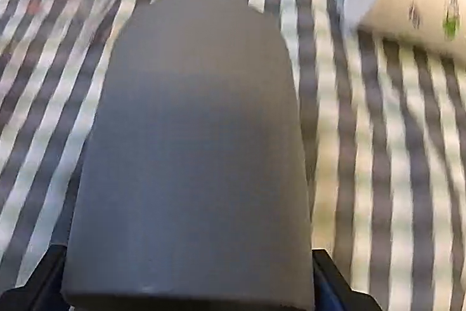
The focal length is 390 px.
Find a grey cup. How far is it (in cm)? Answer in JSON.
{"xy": [190, 215], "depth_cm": 8.3}
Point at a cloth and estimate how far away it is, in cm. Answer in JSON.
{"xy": [451, 189], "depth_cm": 14.9}
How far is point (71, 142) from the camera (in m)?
0.18
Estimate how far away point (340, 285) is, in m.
0.09
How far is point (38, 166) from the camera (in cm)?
17.2
